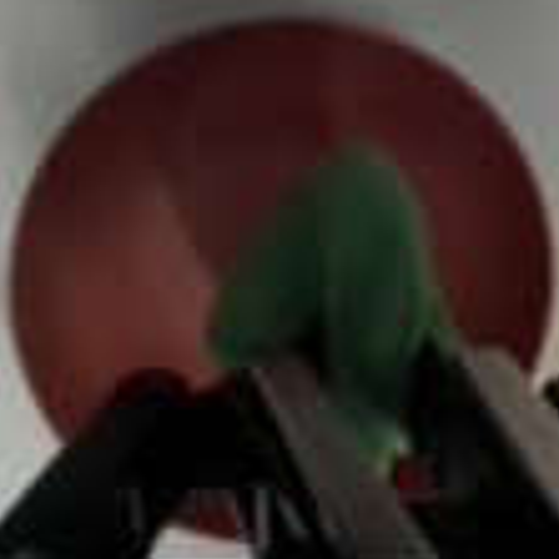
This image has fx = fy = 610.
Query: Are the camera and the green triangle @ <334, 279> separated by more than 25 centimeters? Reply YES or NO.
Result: NO
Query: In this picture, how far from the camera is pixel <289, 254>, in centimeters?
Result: The camera is 13.9 centimeters from pixel <289, 254>.
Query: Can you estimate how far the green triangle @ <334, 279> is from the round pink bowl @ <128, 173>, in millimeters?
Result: roughly 119 millimeters
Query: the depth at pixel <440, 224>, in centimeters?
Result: Maybe 23.9 centimeters.
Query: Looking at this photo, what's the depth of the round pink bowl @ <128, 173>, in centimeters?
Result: Around 22.0 centimeters.
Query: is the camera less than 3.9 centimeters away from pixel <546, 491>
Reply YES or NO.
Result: NO
